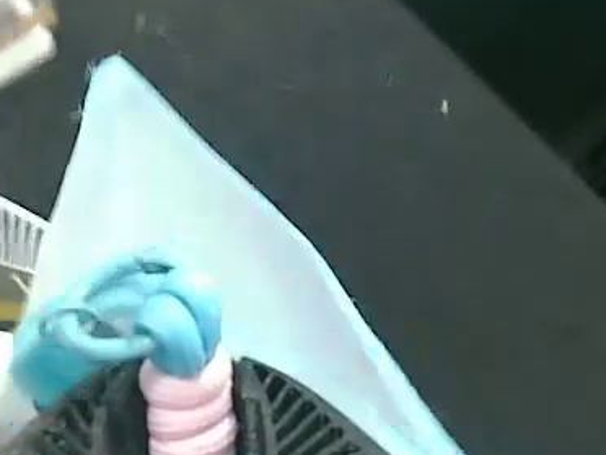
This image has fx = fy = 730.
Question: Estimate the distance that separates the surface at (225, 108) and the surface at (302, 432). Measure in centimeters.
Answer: 29.6 cm

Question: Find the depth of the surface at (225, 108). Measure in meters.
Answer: 0.383 m

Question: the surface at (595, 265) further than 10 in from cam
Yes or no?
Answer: Yes

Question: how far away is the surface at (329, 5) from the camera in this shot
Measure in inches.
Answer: 18.5 in

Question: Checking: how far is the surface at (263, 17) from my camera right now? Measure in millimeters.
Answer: 439 mm

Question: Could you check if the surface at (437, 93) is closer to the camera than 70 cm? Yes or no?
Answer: Yes

